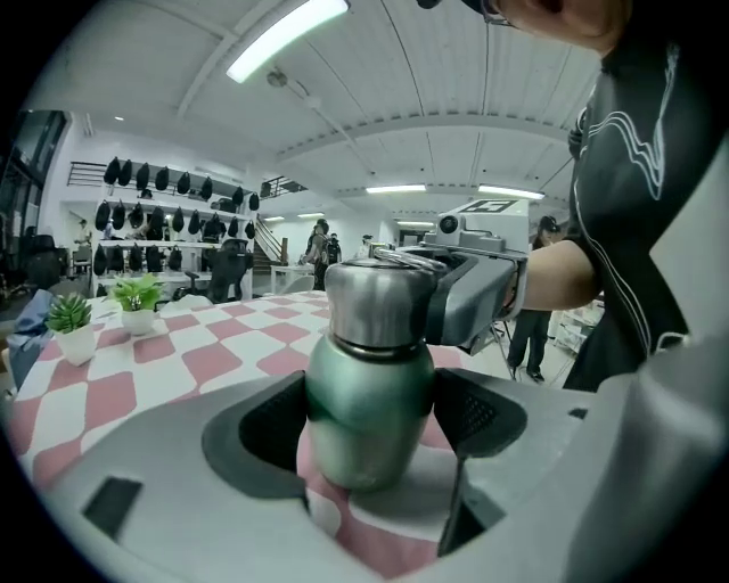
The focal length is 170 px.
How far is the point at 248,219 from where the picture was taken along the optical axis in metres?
2.03

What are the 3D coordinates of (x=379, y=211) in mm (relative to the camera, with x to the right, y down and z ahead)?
(357, -2161, 4515)

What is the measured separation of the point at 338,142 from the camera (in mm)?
2073

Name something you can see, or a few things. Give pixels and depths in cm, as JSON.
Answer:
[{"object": "green bottle", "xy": [371, 410], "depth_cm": 7.2}]

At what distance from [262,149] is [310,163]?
97.4 cm

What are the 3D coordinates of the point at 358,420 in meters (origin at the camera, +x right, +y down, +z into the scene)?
(-0.004, 0.065, 0.072)

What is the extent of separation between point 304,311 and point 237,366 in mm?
250

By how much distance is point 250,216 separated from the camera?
207.2 cm

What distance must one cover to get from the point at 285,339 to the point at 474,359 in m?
0.32

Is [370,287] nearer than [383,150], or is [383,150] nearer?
[370,287]

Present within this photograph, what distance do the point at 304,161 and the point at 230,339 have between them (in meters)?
3.85

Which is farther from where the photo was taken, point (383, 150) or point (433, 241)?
point (383, 150)

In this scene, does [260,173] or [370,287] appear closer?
[370,287]

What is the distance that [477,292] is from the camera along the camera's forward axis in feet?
0.26

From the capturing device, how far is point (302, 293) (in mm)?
625

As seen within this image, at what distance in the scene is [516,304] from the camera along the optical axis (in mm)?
111

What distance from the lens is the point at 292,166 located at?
2.92 metres

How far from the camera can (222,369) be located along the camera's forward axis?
6.26 inches
